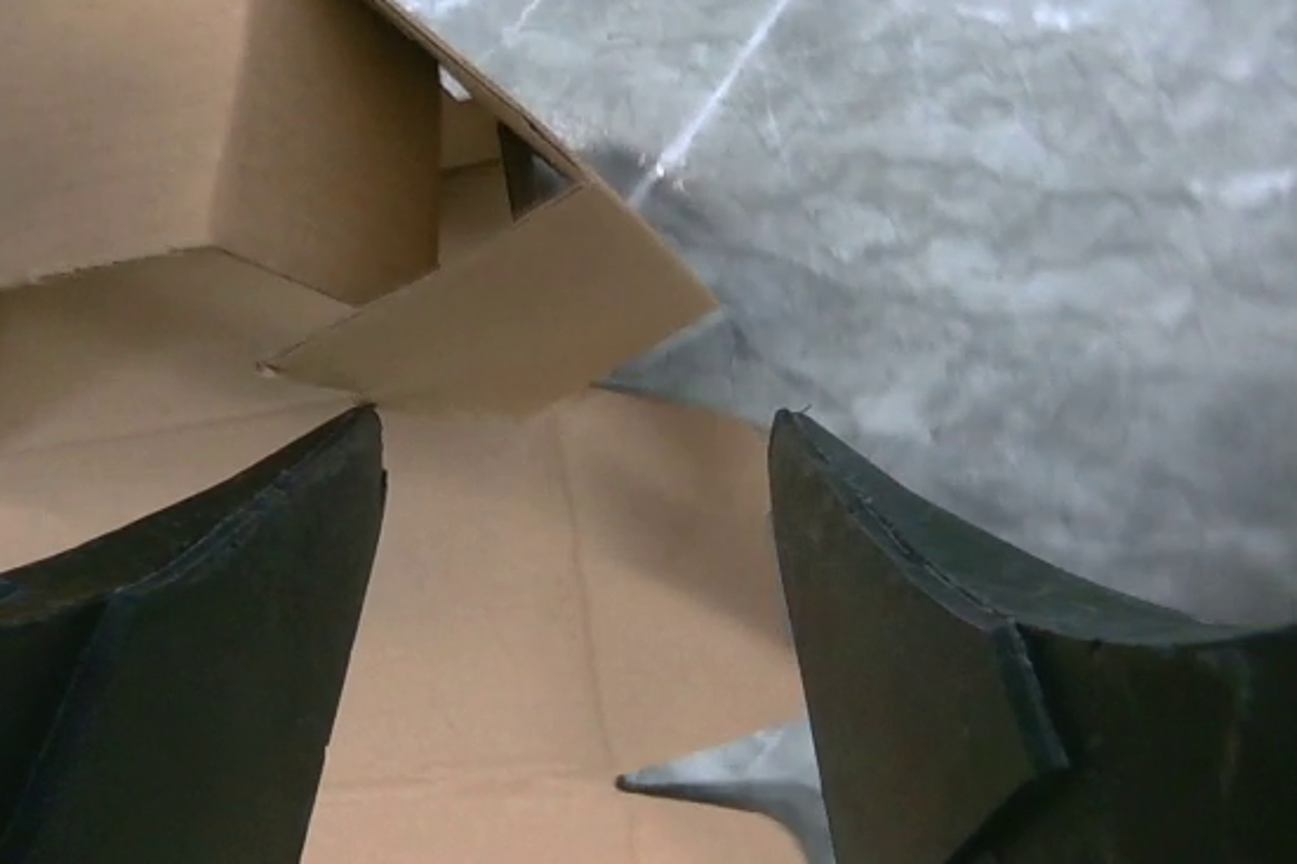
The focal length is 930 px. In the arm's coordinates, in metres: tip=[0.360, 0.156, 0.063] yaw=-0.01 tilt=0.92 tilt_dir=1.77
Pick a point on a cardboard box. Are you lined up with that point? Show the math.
Cardboard box: at (156, 170)
Going straight down, the gripper lands at: (645, 407)
Gap right in the picture ≈ -0.032 m
Gap up in the picture ≈ 0.035 m
Picture right, in the arm's axes = (cos(yaw), sin(yaw)) = (cos(-0.01), sin(-0.01)) = (1.000, -0.010)
Picture up, in the arm's axes = (-sin(yaw), cos(yaw)) = (0.010, 1.000)
Move = gap right × picture right + gap up × picture up = -0.032 × (1.000, -0.010) + 0.035 × (0.010, 1.000) = (-0.032, 0.035) m
New position = tip + move = (0.360, 0.156) + (-0.032, 0.035) = (0.328, 0.191) m
Length of the move = √((-0.032)² + 0.035²) = 0.047 m
Lined up (within 0.02 m)? 0.047 ≥ 0.02, so no
